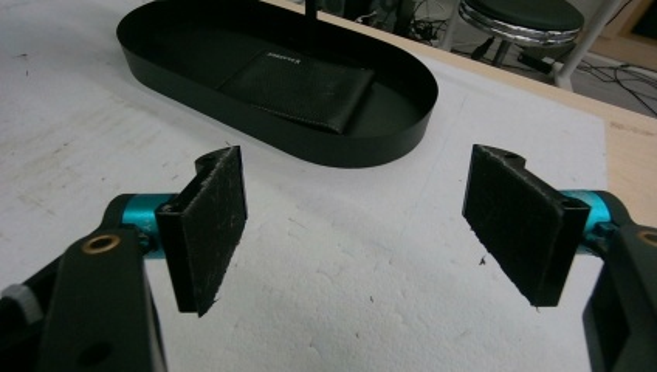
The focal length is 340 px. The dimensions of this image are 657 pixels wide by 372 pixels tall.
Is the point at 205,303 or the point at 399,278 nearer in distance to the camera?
the point at 205,303

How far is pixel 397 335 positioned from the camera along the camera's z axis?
16.5 centimetres

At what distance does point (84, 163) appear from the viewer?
0.224 m

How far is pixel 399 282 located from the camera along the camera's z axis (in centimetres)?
18.4

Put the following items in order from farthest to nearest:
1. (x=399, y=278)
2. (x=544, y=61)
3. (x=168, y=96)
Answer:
(x=544, y=61), (x=168, y=96), (x=399, y=278)

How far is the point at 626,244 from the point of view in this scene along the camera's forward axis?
6.8 cm

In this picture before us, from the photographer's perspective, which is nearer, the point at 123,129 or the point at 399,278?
the point at 399,278

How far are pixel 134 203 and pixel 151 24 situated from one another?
1.074ft

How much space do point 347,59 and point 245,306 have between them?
25.9 centimetres

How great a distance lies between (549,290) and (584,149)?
263mm

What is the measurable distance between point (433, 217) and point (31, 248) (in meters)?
0.232

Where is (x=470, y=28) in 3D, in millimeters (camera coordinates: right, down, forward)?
(723, -800, 1687)

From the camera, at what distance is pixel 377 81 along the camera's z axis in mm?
319

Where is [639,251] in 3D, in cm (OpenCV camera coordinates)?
(6.2, 1.3, 6.6)

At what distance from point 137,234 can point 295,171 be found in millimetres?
163

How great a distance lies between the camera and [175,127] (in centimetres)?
25.6

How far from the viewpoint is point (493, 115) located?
0.992 feet

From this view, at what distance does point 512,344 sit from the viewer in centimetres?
16.7

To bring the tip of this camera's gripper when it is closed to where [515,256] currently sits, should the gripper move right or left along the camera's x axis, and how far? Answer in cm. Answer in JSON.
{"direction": "right", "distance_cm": 4.0}

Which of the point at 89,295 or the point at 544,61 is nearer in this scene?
the point at 89,295

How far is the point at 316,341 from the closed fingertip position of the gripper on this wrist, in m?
0.083

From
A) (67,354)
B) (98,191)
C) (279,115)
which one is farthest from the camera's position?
(279,115)

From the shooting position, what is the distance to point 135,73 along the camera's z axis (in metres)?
0.286

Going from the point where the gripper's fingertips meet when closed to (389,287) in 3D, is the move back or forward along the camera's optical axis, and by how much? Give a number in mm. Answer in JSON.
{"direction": "forward", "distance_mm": 70}

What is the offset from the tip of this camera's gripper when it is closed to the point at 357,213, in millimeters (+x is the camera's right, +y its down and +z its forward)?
(10, 8, 103)

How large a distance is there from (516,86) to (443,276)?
27.8cm

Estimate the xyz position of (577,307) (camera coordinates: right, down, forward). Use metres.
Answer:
(0.137, 0.066, 0.183)
